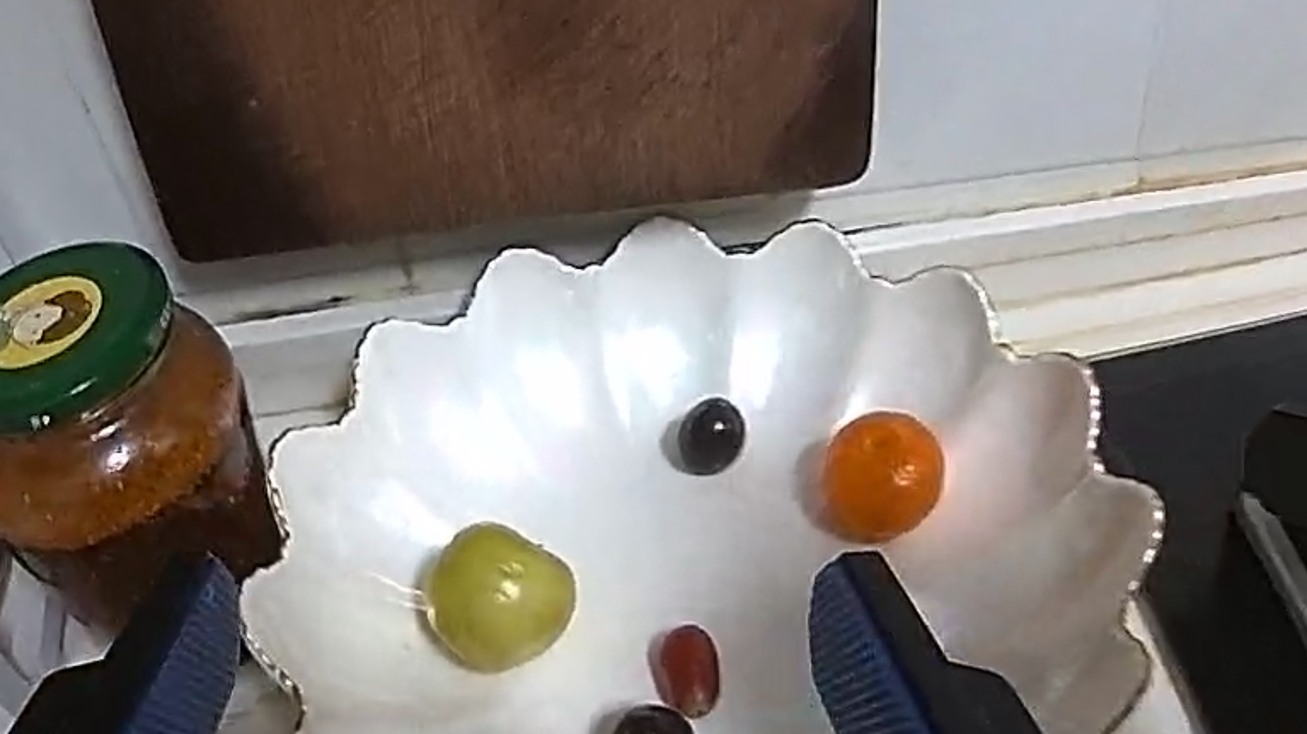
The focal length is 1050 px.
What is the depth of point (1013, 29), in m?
0.384
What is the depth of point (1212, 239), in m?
0.439
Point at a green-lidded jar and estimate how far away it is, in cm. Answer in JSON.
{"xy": [103, 453], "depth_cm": 29.1}
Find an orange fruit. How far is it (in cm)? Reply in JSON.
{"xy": [881, 479], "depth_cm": 34.3}
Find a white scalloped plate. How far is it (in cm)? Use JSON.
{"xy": [1031, 487], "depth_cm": 33.1}
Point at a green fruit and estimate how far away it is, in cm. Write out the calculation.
Location: (503, 593)
Endpoints: (442, 547), (547, 651)
Apparent size = sqrt((547 - 442)^2 + (651 - 547)^2) = 148 px
True size: about 4.8 cm
Distance from the camera = focal length * true size / apparent size = 1050 * 4.8 / 148 = 34.1 cm
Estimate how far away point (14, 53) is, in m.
0.366
